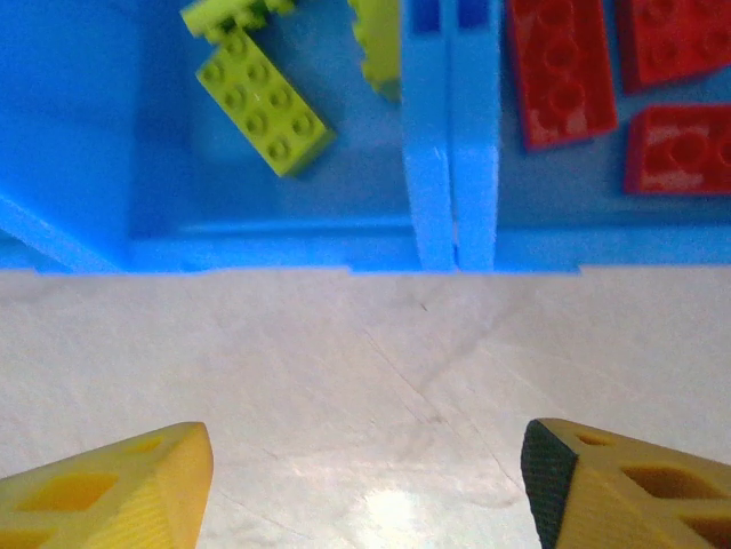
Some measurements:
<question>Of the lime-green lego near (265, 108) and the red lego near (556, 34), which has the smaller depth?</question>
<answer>The nearer one is the red lego.</answer>
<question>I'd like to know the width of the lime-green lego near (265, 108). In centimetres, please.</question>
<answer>Around 3.0 cm, I'd say.</answer>
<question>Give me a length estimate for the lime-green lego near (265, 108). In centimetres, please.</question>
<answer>It comes to about 6.6 cm.</answer>
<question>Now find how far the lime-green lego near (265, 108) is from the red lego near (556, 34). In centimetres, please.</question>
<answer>Just about 12.6 cm.</answer>
